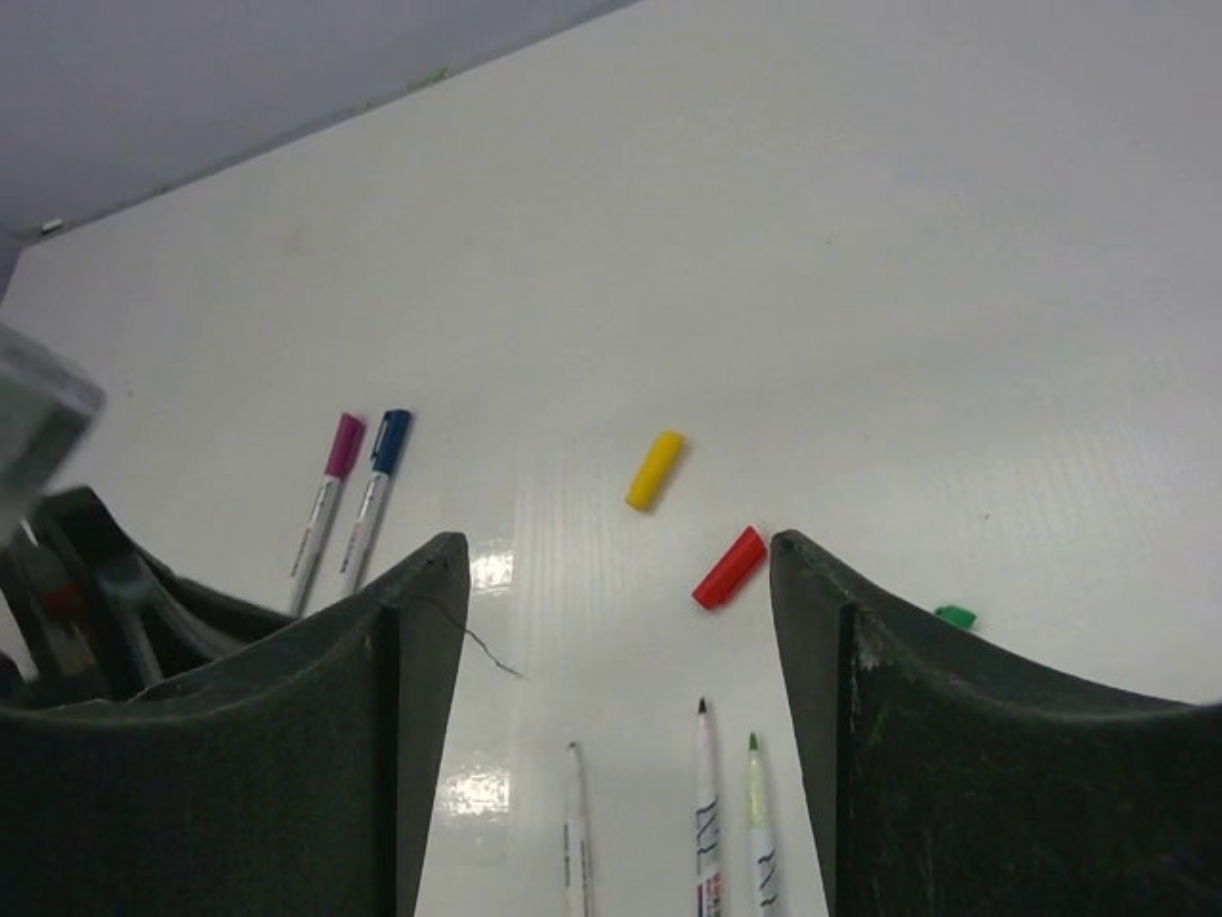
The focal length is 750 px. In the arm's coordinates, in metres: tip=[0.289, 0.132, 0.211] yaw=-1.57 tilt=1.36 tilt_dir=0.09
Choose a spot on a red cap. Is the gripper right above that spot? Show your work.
Red cap: at (739, 562)
Where the gripper would land: (808, 695)
Gap right in the picture ≈ -0.022 m
Gap up in the picture ≈ 0.058 m
Picture right, in the arm's axes = (cos(yaw), sin(yaw)) = (cos(-1.57), sin(-1.57)) = (0.001, -1.000)
Picture up, in the arm's axes = (-sin(yaw), cos(yaw)) = (1.000, 0.001)
Move = gap right · picture right + gap up · picture up = -0.022 · (0.001, -1.000) + 0.058 · (1.000, 0.001) = (0.058, 0.022) m
Target = tip + move = (0.289, 0.132) + (0.058, 0.022) = (0.347, 0.154) m
Distance to move = √(0.058² + 0.022²) = 0.062 m
Lined up (within 0.02 m)? 0.062 ≥ 0.02, so no
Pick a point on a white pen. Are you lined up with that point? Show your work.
White pen: at (575, 887)
Where the gripper would land: (808, 695)
Gap right in the picture ≈ -0.105 m
Gap up in the picture ≈ -0.072 m
Picture right, in the arm's axes = (cos(yaw), sin(yaw)) = (cos(-1.57), sin(-1.57)) = (0.001, -1.000)
Picture up, in the arm's axes = (-sin(yaw), cos(yaw)) = (1.000, 0.001)
Move = gap right · picture right + gap up · picture up = -0.105 · (0.001, -1.000) + (-0.072) · (1.000, 0.001) = (-0.072, 0.105) m
Target = tip + move = (0.289, 0.132) + (-0.072, 0.105) = (0.217, 0.237) m
Distance to move = √((-0.072)² + 0.105²) = 0.127 m
Lined up (within 0.02 m)? 0.127 ≥ 0.02, so no
